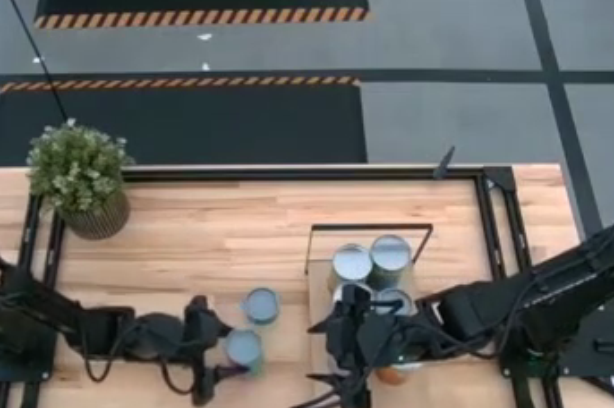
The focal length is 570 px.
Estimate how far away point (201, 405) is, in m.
0.91
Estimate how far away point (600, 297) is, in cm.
78.9
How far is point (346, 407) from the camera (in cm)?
76.3
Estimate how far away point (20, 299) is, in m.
0.71
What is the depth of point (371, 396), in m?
0.80
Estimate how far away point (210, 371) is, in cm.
90.9
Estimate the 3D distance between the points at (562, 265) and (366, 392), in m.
0.30
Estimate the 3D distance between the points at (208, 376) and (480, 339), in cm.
41.3
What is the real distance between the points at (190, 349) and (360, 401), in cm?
27.6
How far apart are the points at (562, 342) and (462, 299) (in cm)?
31.2
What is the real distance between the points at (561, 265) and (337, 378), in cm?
32.0
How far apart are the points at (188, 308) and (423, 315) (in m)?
0.37
